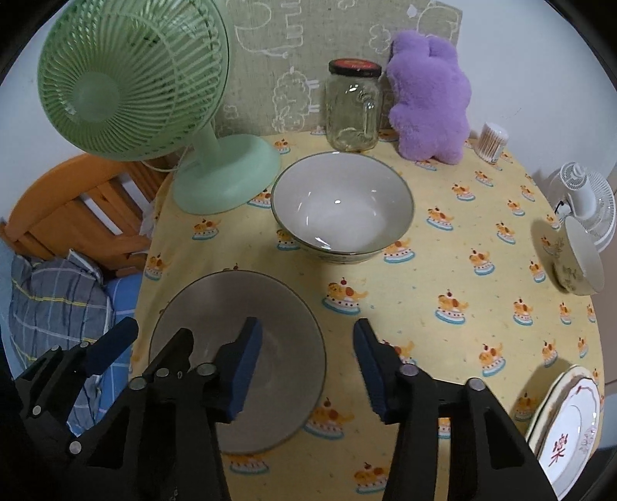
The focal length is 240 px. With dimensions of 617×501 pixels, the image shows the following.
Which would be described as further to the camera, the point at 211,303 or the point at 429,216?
the point at 429,216

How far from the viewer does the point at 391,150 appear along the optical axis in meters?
0.334

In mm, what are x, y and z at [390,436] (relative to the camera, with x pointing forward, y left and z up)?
(157, -73, -150)

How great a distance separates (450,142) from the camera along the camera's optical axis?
0.272m

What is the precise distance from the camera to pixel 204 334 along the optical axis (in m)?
0.162

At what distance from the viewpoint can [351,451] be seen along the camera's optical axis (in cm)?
15.4

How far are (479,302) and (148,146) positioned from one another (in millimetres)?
372

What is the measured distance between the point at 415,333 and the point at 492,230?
0.196 meters

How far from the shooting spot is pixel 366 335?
10.0 cm

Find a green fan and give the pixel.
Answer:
[127, 81]

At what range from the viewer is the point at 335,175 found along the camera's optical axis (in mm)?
234

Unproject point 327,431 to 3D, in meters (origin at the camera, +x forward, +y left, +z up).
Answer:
(0.165, -0.018, -0.142)

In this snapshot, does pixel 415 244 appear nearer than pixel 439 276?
No

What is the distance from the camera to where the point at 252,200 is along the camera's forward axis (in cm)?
29.3

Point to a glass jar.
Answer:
(353, 108)

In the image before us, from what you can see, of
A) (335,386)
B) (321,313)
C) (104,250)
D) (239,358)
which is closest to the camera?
(239,358)

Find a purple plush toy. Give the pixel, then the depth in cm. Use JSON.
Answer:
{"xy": [428, 96], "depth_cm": 23.5}

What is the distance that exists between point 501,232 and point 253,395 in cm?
35.3

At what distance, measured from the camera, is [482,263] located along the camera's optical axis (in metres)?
0.230

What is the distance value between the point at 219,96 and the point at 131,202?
1.491ft
